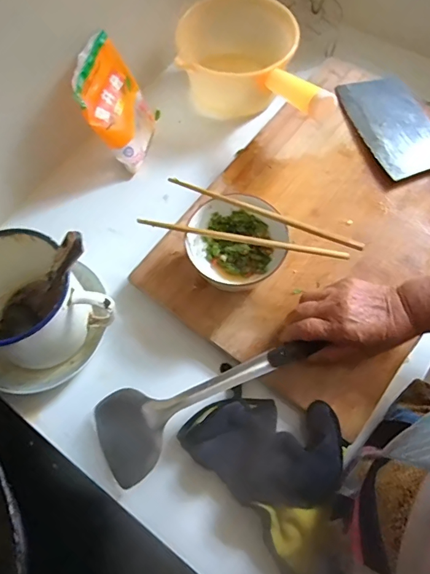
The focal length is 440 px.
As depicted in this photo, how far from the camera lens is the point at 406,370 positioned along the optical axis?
523mm

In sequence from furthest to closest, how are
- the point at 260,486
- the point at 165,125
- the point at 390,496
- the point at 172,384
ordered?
the point at 165,125
the point at 172,384
the point at 260,486
the point at 390,496

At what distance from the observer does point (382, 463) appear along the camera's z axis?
0.292m

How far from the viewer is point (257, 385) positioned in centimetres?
50.9

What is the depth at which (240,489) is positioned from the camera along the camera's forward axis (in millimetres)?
459

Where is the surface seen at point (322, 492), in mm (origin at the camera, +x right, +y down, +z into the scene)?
(106, 203, 435)

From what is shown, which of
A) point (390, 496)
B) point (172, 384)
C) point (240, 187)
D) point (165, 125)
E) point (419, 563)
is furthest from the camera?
point (165, 125)

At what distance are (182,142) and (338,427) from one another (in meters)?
0.463

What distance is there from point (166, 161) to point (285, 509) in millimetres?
486

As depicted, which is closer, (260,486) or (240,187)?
(260,486)

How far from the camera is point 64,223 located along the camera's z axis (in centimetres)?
61.0

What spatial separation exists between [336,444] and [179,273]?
0.860 ft

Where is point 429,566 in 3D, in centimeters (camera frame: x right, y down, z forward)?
(11.2, 14.6, 22.9)

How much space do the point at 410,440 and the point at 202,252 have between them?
325 mm

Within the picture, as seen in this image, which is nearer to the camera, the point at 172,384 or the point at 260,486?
the point at 260,486

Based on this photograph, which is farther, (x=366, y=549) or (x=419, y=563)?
(x=366, y=549)

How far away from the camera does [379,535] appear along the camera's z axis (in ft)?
0.857

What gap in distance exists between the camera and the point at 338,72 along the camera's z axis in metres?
0.669

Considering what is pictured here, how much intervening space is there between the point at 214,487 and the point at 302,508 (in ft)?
0.312

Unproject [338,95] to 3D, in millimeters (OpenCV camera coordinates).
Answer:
(183, -283, 650)

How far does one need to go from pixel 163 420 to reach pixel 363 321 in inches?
8.94

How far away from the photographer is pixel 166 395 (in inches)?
20.17

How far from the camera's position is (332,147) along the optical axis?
0.620 m
